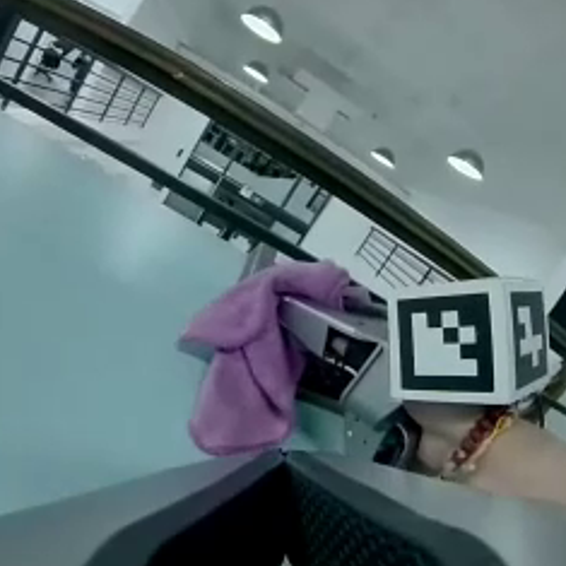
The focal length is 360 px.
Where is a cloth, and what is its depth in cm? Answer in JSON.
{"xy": [237, 364], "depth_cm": 28.8}
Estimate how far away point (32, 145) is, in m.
0.52
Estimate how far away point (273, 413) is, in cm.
28.8
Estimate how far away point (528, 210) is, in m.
4.84
